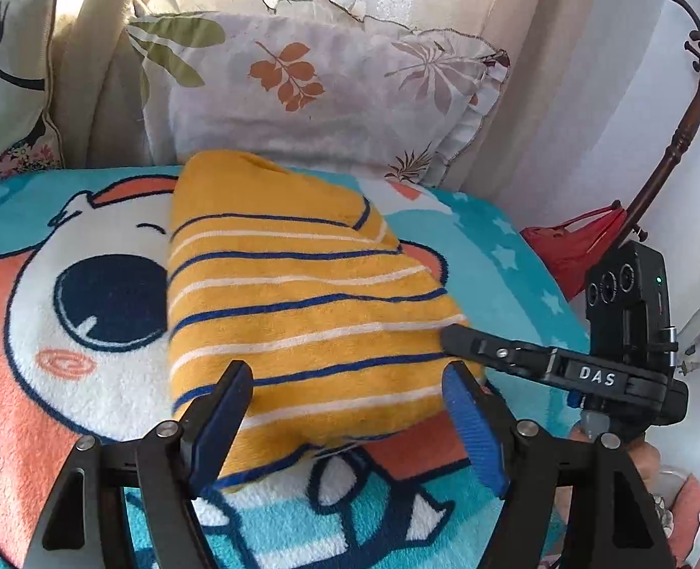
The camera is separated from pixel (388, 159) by 16.2 inches.
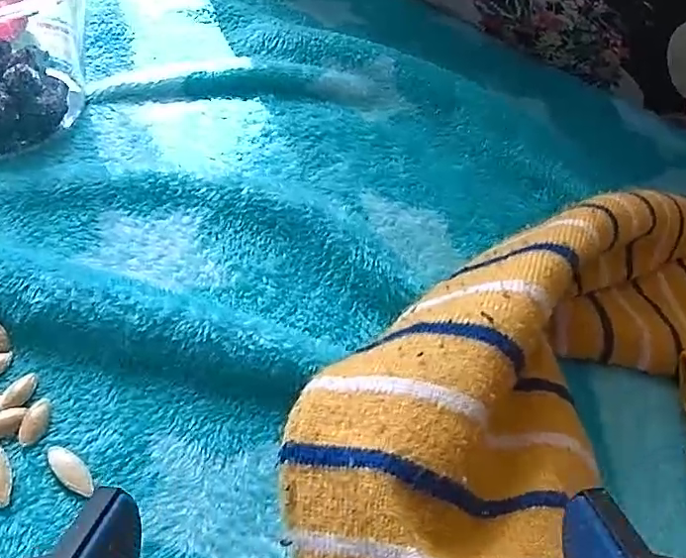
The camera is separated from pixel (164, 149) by 10.0 inches.
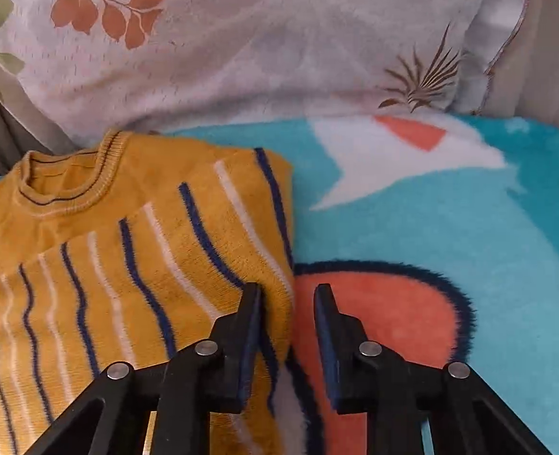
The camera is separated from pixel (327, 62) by 6.8 inches.
